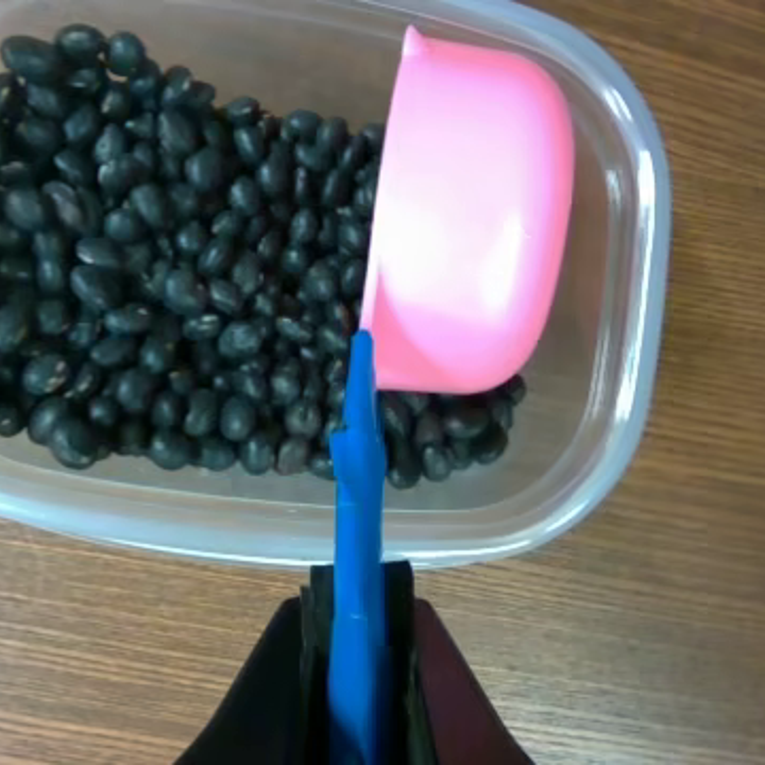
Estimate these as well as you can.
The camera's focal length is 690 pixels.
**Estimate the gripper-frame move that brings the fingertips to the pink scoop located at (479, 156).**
0.021 m to the right, then 0.056 m up, then 0.058 m forward

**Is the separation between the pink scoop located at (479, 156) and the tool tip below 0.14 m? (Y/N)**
Y

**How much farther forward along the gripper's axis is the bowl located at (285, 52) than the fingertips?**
0.159 m

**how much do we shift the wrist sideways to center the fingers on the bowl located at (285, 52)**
0.024 m to the left

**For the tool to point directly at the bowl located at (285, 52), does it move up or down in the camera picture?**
Up

